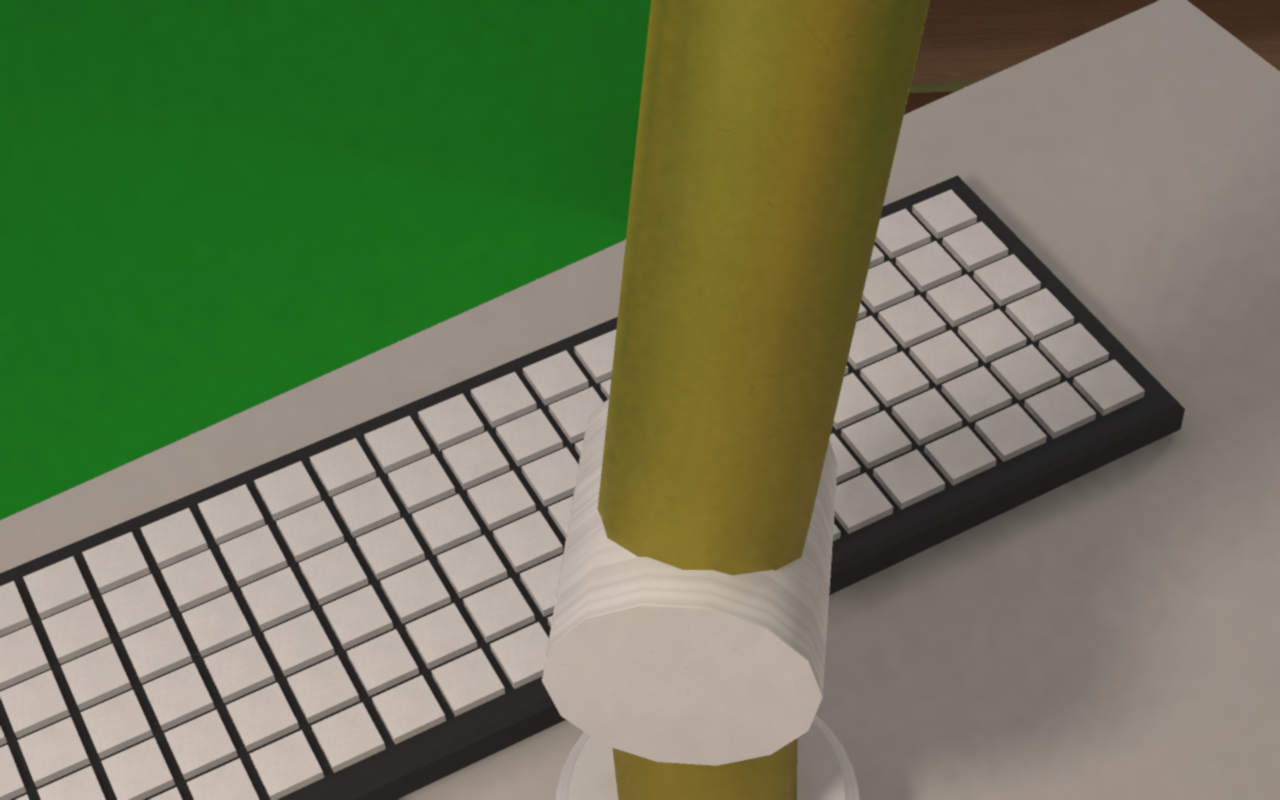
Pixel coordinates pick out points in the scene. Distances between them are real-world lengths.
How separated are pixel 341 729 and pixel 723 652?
0.610 feet

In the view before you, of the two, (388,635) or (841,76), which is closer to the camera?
(841,76)

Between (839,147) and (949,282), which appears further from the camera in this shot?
(949,282)

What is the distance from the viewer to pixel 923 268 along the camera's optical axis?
72.2cm

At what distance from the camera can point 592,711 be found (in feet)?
1.583

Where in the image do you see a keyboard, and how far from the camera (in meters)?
[453, 529], 0.656 meters

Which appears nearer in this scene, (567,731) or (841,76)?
(841,76)

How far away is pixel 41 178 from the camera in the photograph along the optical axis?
1965 millimetres

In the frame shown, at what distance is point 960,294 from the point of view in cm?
71.3

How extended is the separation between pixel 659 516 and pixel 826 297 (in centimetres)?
7.3

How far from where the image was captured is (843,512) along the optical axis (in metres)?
0.653

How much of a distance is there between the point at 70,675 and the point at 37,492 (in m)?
1.128

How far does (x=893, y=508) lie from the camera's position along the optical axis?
25.86 inches

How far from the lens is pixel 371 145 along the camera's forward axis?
6.472ft

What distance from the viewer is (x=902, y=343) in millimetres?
702

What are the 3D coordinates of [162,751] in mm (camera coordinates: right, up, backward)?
(-137, -101, -611)

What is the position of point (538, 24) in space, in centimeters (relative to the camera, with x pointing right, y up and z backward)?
(-9.9, 36.8, -208.1)

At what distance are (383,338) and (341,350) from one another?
3.7 centimetres
